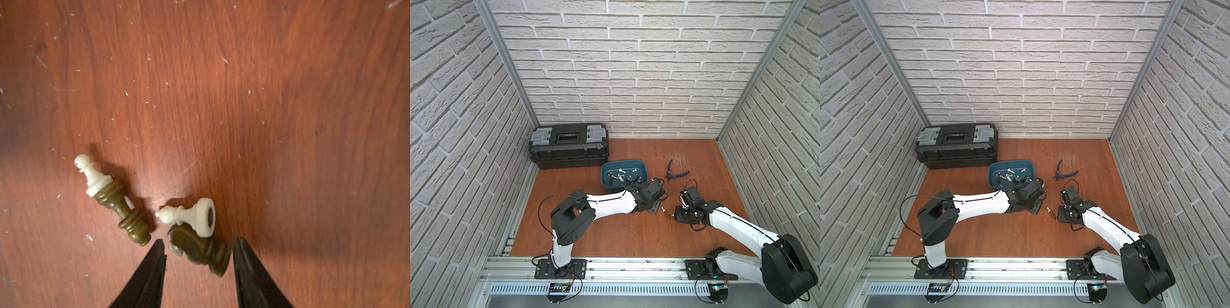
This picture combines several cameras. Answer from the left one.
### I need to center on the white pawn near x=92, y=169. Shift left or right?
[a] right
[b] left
b

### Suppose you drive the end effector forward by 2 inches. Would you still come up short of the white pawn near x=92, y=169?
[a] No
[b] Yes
a

